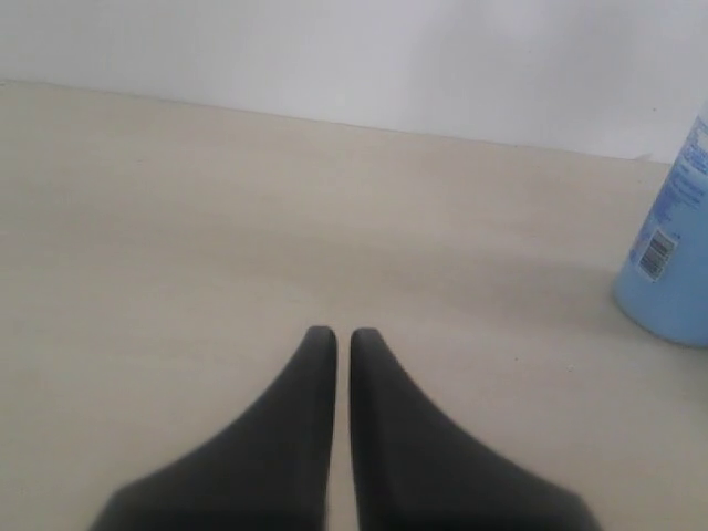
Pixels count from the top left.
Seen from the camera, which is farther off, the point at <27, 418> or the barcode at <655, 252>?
the barcode at <655, 252>
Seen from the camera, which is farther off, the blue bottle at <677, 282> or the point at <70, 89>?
the point at <70, 89>
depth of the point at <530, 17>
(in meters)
0.54 m
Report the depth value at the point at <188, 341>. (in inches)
13 in
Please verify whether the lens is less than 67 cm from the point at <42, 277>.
yes
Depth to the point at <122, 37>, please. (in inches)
23 in
